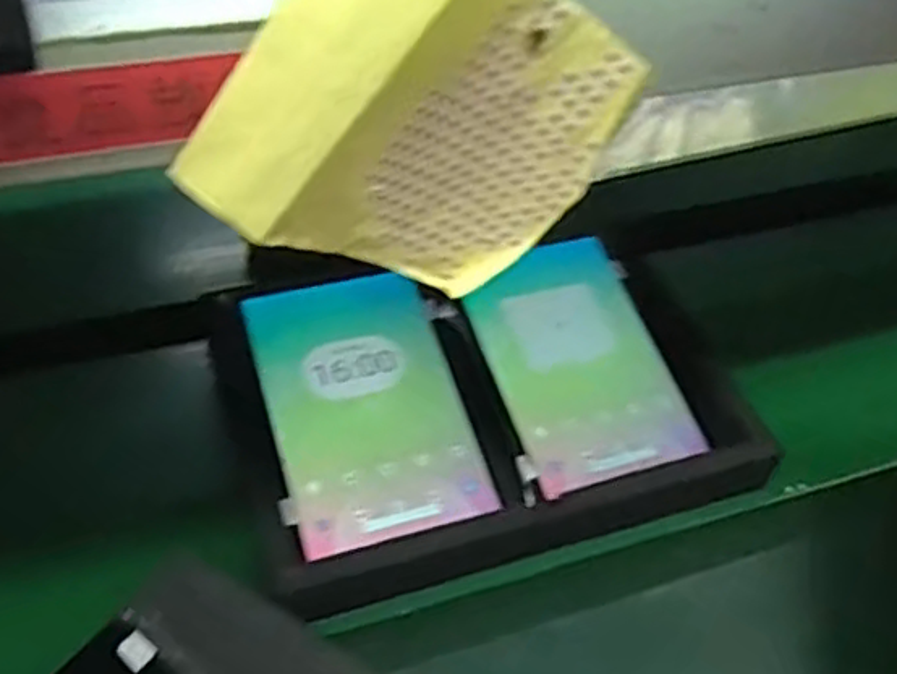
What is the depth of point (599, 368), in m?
0.765
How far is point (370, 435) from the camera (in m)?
0.714
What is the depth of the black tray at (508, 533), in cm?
76.1
